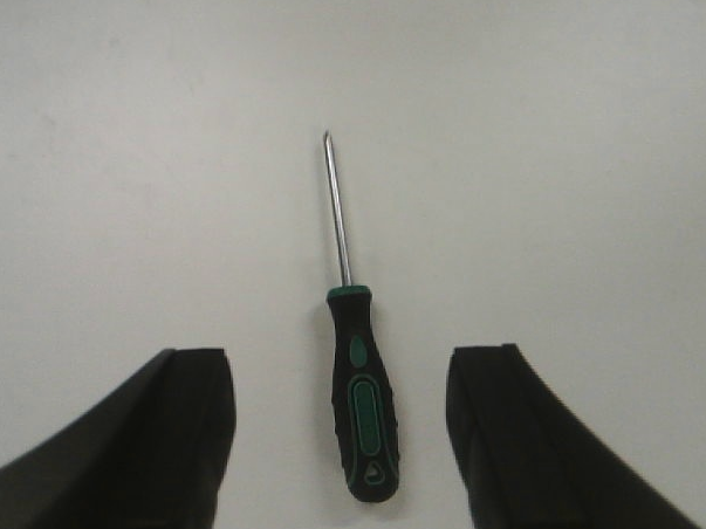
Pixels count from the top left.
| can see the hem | no |
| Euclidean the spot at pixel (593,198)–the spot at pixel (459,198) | 3 inches |
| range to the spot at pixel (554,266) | 14 inches |
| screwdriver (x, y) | (358,393) |
